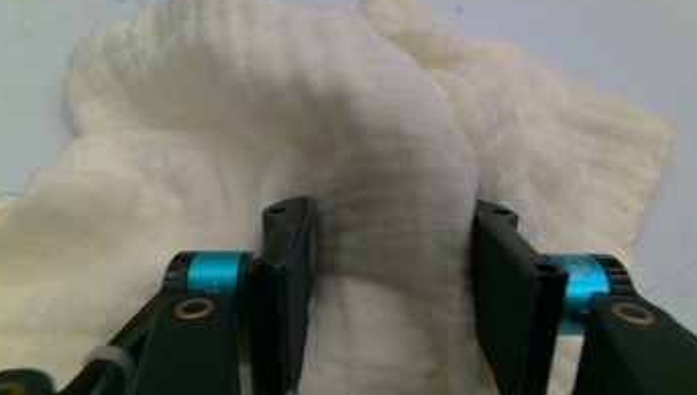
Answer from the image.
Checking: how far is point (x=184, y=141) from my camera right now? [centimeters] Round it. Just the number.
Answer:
12
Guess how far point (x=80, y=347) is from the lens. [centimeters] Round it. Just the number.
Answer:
9
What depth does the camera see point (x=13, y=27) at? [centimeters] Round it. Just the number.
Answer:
16
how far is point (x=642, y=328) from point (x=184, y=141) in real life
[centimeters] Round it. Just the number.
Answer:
11
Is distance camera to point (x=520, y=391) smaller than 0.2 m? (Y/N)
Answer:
Y.
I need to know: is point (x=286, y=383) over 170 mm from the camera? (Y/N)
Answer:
N.
